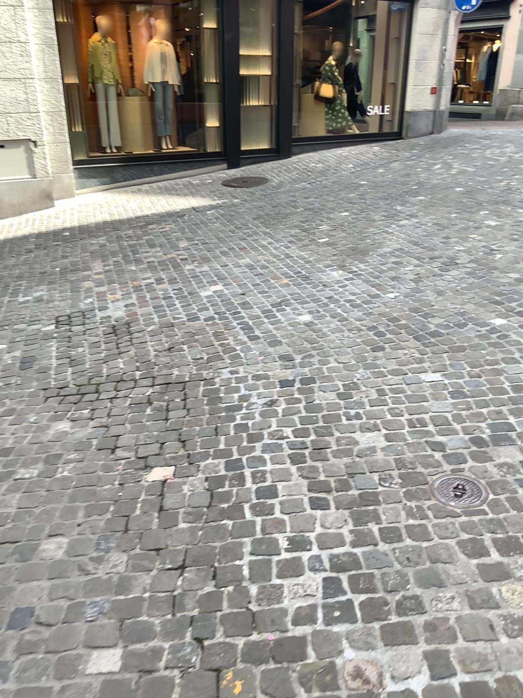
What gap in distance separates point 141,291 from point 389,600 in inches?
140

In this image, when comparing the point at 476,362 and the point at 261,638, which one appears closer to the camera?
the point at 261,638

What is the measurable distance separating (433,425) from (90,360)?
218 cm

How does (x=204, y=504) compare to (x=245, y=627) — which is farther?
(x=204, y=504)

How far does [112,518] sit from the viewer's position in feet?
7.34

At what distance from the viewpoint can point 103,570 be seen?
6.51 ft

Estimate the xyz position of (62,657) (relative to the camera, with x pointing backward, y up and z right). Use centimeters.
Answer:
(-167, -91, -57)

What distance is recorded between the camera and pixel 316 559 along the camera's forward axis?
1.96 meters

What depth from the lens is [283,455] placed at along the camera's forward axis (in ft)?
8.36

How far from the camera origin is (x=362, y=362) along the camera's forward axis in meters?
3.30

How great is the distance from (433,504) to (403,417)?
25.0 inches

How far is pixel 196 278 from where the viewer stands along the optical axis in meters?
4.99

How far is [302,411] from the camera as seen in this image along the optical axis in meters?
2.87

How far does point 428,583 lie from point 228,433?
1.20 m

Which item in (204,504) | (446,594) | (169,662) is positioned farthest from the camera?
(204,504)

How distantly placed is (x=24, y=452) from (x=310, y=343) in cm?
174

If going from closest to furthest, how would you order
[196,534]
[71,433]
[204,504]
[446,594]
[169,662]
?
[169,662]
[446,594]
[196,534]
[204,504]
[71,433]

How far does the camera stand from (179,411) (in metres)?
2.99

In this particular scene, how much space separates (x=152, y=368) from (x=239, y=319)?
2.72 ft

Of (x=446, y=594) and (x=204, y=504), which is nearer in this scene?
(x=446, y=594)

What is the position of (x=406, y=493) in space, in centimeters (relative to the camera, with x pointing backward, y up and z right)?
(-222, -58, 56)

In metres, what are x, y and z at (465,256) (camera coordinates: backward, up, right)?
(-4.83, 0.71, 1.71)

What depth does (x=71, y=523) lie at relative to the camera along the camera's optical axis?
222cm
